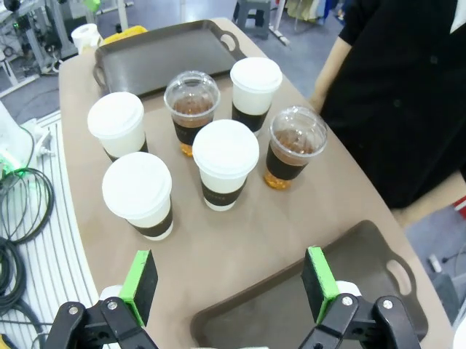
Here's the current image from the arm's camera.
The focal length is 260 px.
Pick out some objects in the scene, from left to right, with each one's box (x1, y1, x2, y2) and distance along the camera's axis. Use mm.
1. white paper cup: [87, 92, 148, 161]; 264 mm
2. brown serving tray: [93, 20, 245, 97]; 652 mm
3. yellow object: [100, 25, 148, 46]; 1910 mm
4. white paper cup: [102, 152, 173, 241]; 304 mm
5. clear plastic cup: [164, 71, 220, 156]; 388 mm
6. brown serving tray: [191, 221, 428, 349]; 395 mm
7. white paper cup: [193, 120, 259, 211]; 340 mm
8. white paper cup: [230, 57, 283, 135]; 414 mm
9. clear plastic cup: [264, 106, 327, 190]; 372 mm

